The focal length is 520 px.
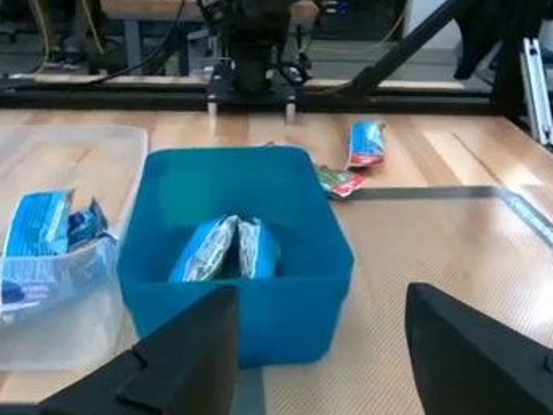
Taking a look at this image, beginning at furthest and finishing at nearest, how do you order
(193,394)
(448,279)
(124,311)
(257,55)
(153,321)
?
(257,55)
(448,279)
(124,311)
(153,321)
(193,394)

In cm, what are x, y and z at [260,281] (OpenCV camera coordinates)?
(-0.8, 3.7, 25.8)

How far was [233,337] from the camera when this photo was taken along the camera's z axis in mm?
98

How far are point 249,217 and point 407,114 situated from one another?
383 mm

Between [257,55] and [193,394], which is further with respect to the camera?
[257,55]

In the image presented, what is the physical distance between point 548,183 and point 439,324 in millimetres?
521

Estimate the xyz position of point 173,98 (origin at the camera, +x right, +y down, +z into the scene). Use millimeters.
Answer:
(-143, -151, 726)

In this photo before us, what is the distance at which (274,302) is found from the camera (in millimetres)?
266

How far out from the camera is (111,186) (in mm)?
504

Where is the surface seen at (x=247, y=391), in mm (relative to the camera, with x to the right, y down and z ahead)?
(-16, 101, 280)

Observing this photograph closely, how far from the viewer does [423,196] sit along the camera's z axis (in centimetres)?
50.3

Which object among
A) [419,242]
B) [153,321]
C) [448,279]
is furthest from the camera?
[419,242]

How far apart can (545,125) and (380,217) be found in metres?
0.329

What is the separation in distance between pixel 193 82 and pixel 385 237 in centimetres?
46.9

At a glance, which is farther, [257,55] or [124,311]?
[257,55]

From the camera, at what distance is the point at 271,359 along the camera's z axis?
29.2cm

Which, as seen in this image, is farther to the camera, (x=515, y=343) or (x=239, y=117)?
(x=239, y=117)

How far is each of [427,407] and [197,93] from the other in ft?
2.285

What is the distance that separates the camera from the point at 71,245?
358mm

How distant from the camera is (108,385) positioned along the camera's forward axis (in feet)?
0.210

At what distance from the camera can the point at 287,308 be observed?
27.0cm

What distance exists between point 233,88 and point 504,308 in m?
0.498

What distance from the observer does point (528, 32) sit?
2.303ft
